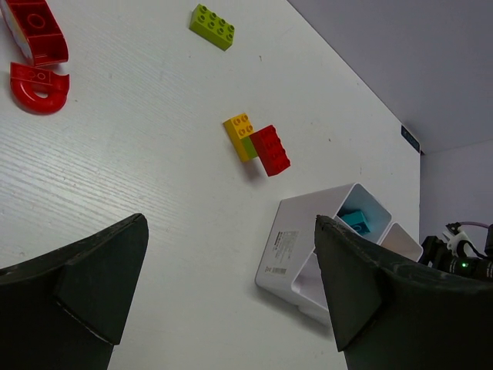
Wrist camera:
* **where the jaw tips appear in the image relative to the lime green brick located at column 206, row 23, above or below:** below
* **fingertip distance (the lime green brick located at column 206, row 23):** 37.2 cm
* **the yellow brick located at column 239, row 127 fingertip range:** 29.8 cm
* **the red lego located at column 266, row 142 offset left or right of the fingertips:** 3.8 cm right
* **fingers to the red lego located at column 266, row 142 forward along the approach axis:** 22.1 cm
